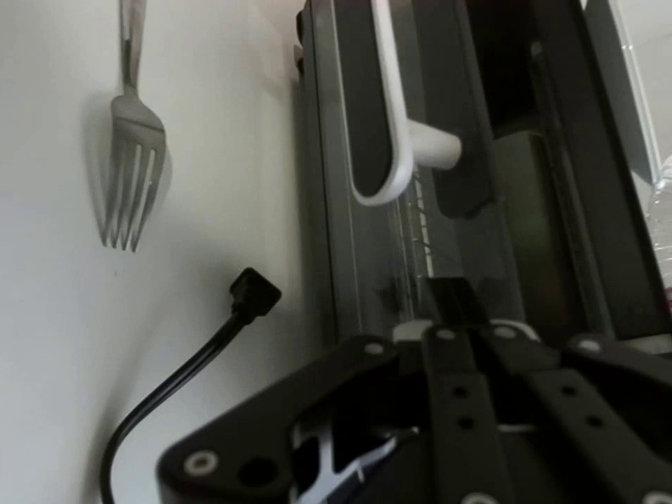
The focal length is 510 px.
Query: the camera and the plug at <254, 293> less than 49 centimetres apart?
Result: yes
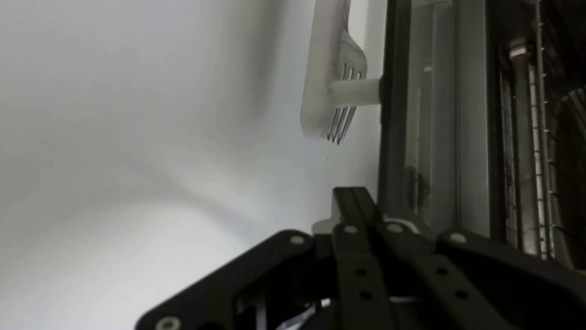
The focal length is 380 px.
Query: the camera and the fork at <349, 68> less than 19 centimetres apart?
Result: no
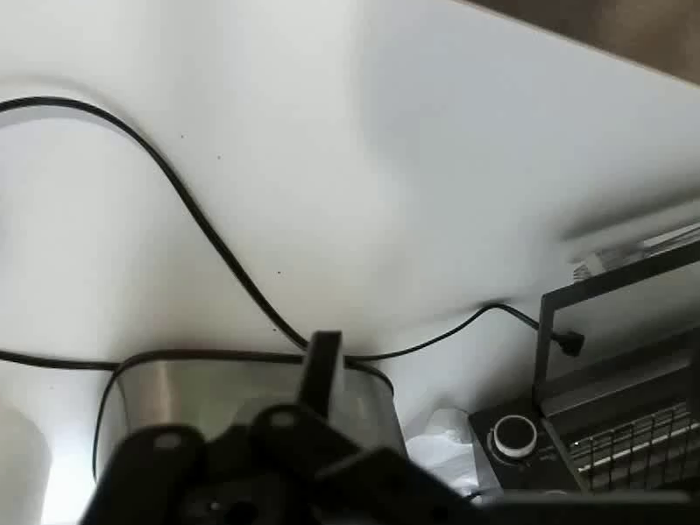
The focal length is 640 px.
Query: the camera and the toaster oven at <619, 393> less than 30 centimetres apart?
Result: no
